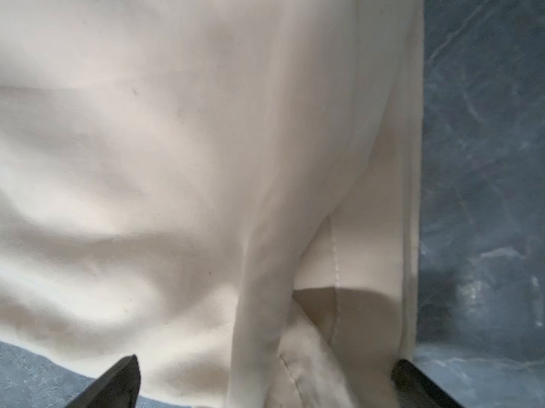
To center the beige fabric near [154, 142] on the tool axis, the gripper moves 4.4 centimeters to the left and 6.7 centimeters up.
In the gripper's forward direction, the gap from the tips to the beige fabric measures 4.6 centimeters.
